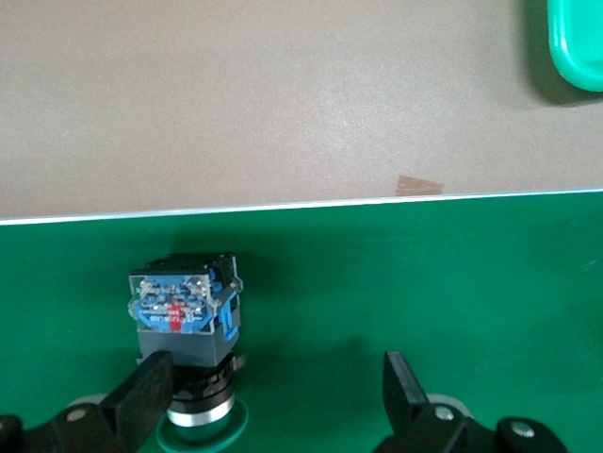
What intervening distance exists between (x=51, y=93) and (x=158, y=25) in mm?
81

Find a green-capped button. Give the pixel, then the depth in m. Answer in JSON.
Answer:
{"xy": [185, 321], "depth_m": 0.145}

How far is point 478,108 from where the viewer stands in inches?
8.98

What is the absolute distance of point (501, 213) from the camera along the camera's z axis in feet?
0.541

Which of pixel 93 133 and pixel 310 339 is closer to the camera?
pixel 310 339

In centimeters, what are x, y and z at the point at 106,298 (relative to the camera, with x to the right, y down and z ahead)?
(-9.2, 3.3, 17.0)

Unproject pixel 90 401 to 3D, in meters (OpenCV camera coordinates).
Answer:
(-0.103, 0.084, 0.174)

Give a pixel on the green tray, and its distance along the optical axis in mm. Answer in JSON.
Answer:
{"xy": [578, 47], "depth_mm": 221}

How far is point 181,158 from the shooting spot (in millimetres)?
232

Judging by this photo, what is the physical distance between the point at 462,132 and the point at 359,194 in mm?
76

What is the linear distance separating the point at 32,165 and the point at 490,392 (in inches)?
11.63

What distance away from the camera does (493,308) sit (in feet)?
0.557

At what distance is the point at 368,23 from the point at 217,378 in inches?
8.50

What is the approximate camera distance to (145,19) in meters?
0.222

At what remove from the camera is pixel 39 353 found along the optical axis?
0.174m

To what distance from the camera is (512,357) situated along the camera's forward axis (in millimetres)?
172

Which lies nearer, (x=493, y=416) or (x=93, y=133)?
(x=493, y=416)

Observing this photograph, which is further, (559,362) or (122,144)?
(122,144)

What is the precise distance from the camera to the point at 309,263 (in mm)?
167
